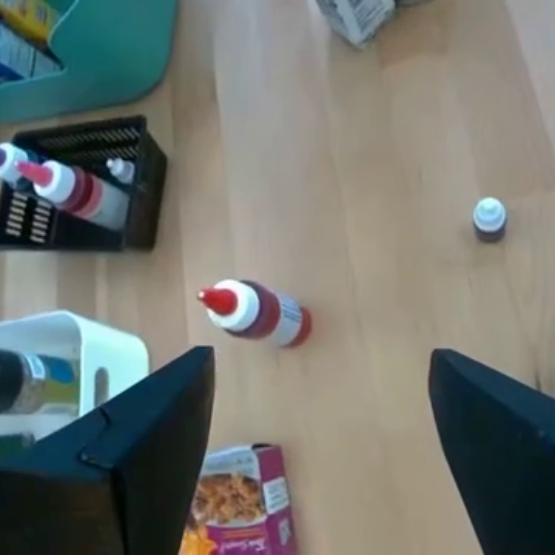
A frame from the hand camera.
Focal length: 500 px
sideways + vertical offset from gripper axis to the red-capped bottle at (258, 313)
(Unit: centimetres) Go 2 cm to the left and 6 cm down.
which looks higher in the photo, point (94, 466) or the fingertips The fingertips are higher in the photo.
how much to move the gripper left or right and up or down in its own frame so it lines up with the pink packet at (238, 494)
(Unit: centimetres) The sideways and vertical offset from the gripper's axis to the pink packet at (238, 494) is 3 cm to the left and 18 cm down.
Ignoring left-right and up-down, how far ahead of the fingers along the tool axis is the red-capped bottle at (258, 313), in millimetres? 168 mm in the pointing direction.
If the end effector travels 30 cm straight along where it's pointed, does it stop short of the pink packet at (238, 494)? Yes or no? No.
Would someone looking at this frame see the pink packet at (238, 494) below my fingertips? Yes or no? Yes.
